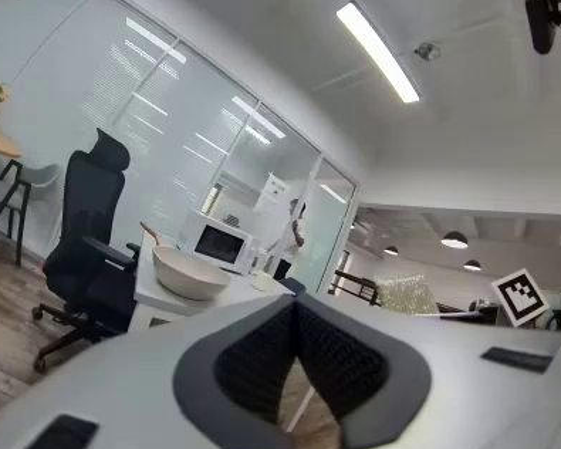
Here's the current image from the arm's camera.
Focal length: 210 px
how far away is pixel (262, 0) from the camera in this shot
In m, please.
1.65 metres.
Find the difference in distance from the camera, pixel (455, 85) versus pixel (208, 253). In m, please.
0.74 metres.
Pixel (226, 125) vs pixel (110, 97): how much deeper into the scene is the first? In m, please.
0.66 metres.
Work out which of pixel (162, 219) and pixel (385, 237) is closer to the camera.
Pixel (162, 219).
